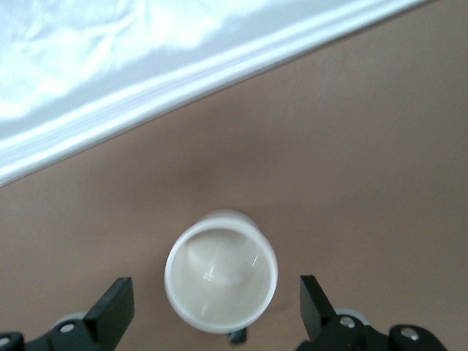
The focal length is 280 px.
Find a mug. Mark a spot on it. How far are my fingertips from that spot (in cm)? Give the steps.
Where the fingertips would meet: at (217, 279), depth ≈ 16.4 cm
Mug: at (221, 278), depth ≈ 30.5 cm
Forward = object depth - fingertip depth = 30.5 - 16.4 = 14.1 cm
Right of the fingertips ≈ -0.5 cm
Down from the fingertips ≈ 5.0 cm
Distance = √(forward² + right² + down²) = √(14.1² + (-0.5)² + 5.0²) = 15.0 cm
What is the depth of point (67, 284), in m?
0.330
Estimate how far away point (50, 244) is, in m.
0.329
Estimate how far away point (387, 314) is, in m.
0.326
